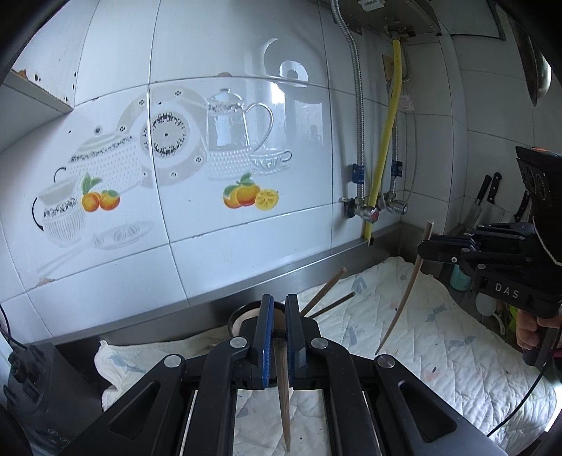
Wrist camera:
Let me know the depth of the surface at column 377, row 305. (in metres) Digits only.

0.459

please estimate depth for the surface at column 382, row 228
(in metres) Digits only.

0.587

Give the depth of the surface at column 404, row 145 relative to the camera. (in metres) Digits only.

0.537

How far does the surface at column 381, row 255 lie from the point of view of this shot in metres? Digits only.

0.587

